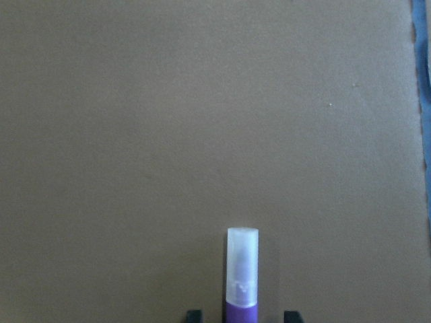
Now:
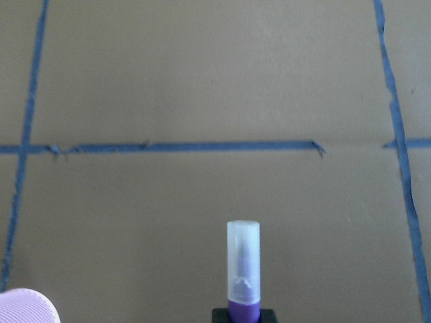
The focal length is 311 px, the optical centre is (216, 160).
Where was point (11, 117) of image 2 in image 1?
out of view
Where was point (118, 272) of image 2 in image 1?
out of view
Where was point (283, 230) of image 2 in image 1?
[222, 122]
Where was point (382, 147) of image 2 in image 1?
out of view
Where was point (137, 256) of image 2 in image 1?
out of view
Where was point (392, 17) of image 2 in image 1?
out of view
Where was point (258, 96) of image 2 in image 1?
out of view
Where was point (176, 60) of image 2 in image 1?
out of view
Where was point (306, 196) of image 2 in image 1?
[263, 62]
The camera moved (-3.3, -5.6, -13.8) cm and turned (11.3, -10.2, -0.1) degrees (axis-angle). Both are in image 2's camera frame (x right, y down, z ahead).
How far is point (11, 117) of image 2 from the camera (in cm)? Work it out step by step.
Same point in image 1: out of view, so can't triangulate
Depth by eye: about 34.5 cm
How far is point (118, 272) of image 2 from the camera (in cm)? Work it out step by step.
Same point in image 1: out of view, so can't triangulate
Depth by eye: about 29.9 cm
